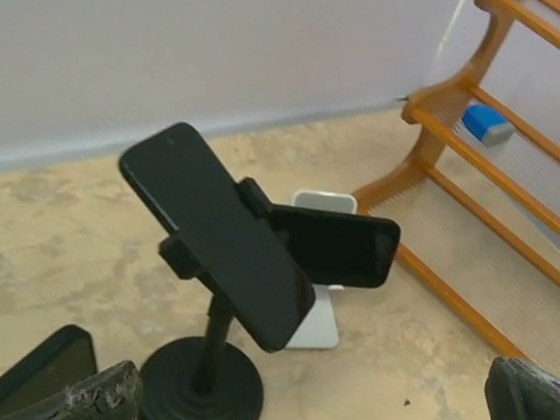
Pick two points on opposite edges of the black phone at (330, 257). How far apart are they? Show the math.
Real size ≈ 7.3 cm
Edge pixels: (327, 283), (336, 213)
Size in the image = √((336 − 327)² + (283 − 213)²) = 71 px
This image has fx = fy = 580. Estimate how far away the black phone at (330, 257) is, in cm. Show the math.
Distance = focal length × real size / size in the image = 580 × 7.3 / 71 = 59.6 cm
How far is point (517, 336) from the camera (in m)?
0.689
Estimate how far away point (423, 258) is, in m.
0.723
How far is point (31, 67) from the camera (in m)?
0.570
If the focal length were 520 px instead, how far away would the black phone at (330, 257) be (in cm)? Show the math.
Distance = focal length × real size / size in the image = 520 × 7.3 / 71 = 53.5 cm
